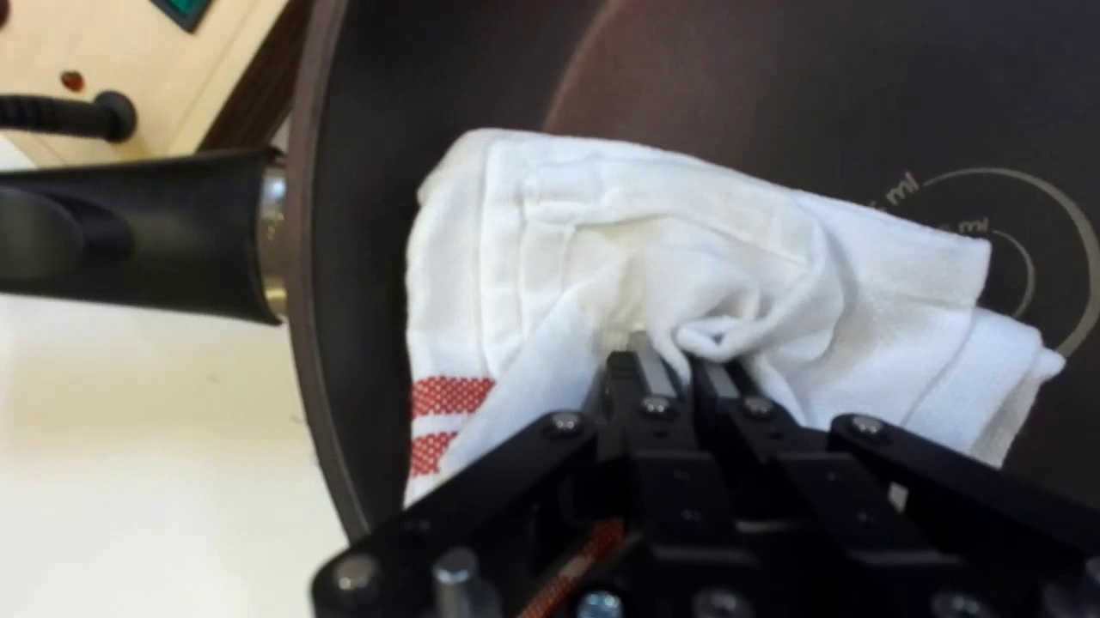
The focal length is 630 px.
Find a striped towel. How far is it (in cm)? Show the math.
Position in the image: (722, 258)
Opposite edges: (406, 319), (985, 281)
Size in pixels = sqrt((985 - 406)**2 + (319 - 281)**2) = 580 px
Real size ~ 13.6 cm
Distance = focal length * real size / size in pixels = 630 * 13.6 / 580 = 14.8 cm
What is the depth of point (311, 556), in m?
0.22
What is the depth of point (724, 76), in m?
0.17
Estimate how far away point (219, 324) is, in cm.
21.2
